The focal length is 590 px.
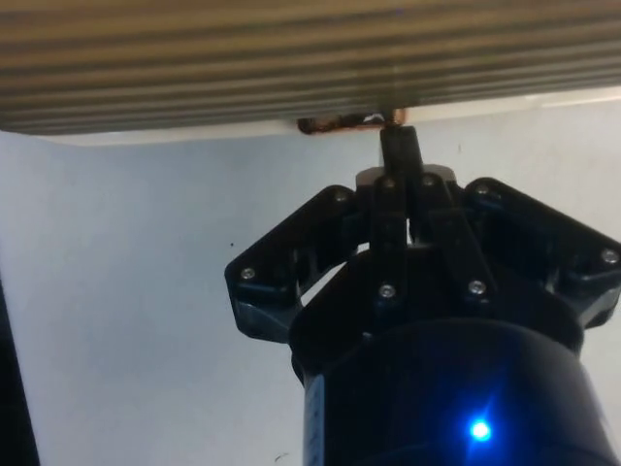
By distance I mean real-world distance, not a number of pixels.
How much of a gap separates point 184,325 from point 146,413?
10.4 centimetres

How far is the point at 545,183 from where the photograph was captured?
0.40 metres

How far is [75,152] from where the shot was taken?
0.41m

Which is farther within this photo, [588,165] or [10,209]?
[10,209]

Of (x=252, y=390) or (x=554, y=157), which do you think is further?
(x=252, y=390)

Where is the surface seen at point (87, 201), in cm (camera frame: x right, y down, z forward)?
(-16.3, -3.0, 43.1)

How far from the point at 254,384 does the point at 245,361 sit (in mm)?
25

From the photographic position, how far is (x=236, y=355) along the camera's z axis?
0.49 meters

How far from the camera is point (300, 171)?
0.41m

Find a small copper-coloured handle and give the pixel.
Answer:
(340,122)

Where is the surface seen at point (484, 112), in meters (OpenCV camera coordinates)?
(0.111, -0.085, 0.383)

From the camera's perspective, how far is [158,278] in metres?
0.46

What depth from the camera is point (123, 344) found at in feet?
1.60

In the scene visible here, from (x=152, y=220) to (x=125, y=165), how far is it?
4.4 centimetres

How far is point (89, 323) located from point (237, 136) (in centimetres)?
20.5

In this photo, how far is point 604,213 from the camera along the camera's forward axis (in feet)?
1.35

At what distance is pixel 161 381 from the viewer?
1.654ft
